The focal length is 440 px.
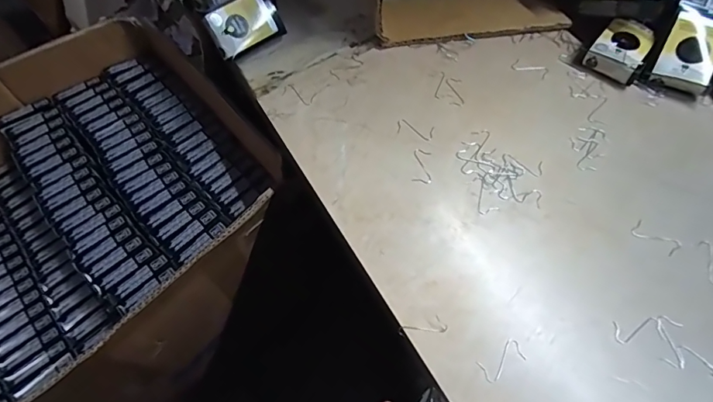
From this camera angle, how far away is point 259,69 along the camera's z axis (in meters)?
0.459

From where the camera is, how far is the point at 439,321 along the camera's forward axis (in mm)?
334

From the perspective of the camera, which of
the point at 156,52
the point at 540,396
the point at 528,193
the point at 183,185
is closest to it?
the point at 540,396

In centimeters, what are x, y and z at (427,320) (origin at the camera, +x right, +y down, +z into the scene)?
(5.3, 9.1, 33.6)

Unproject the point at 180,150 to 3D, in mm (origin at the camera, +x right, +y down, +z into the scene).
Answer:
(-223, -64, 539)

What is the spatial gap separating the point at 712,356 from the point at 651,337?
0.131ft

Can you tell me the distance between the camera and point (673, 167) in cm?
40.2

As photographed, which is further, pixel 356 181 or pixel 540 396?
pixel 356 181

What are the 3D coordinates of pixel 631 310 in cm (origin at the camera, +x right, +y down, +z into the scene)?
(20.6, 8.2, 34.2)

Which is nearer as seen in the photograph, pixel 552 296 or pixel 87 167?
pixel 552 296

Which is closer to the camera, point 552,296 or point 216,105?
point 552,296

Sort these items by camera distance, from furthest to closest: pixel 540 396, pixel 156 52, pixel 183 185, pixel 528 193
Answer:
pixel 156 52 > pixel 183 185 > pixel 528 193 > pixel 540 396

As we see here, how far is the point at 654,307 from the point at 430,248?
6.68 inches

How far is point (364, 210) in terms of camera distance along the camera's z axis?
14.98 inches

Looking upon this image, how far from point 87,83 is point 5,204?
0.199 meters

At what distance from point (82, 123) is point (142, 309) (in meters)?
0.319

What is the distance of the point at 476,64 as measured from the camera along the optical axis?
460 millimetres

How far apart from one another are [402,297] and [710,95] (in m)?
0.362

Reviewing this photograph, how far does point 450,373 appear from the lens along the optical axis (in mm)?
318

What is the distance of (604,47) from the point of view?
439 millimetres

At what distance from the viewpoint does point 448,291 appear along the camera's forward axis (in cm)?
34.6

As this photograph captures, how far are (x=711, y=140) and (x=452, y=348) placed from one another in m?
0.315

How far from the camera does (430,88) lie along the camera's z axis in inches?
17.42
